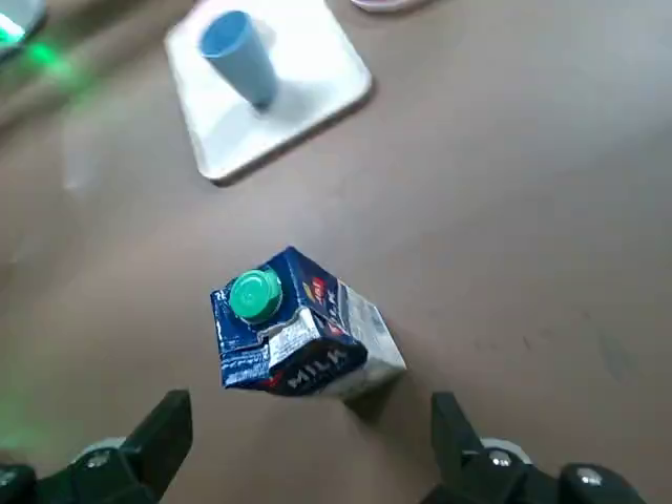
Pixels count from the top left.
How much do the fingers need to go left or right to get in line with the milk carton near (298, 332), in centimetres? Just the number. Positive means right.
-1.3
